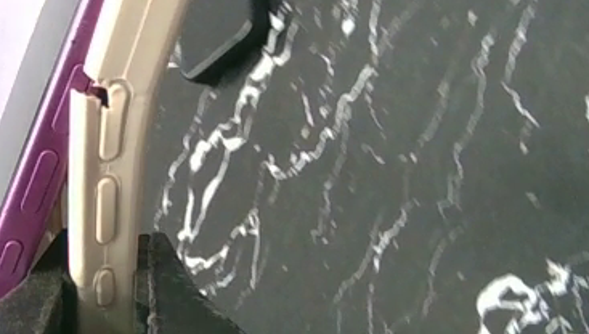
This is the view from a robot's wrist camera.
Input: I'd like the distance from the camera to the spot at pixel 336,145.
Output: roughly 0.335 m
Input: depth from camera for the spot at pixel 172,281
Output: roughly 0.108 m
Input: What distance is the spot at pixel 252,156 from the camera at?
Output: roughly 0.382 m
Input: camera to the spot at pixel 222,172 distance pls
Output: roughly 0.402 m
Input: Work out which of the spot at pixel 408,280 and the spot at pixel 93,138 is closer to the camera.
Output: the spot at pixel 93,138
Input: I'd like to know the distance between the spot at pixel 4,232 and the spot at pixel 252,156.
Output: roughly 0.281 m
